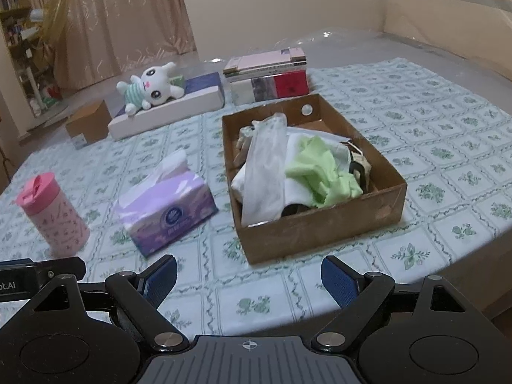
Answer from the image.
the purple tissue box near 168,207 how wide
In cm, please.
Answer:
13.1 cm
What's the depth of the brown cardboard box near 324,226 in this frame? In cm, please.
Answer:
31.2 cm
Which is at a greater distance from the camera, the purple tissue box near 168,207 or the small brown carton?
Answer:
the small brown carton
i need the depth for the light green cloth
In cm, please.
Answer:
31.4 cm
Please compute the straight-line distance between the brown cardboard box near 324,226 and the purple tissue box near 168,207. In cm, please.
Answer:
20.5 cm
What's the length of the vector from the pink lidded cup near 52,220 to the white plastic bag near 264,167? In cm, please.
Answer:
35.9 cm
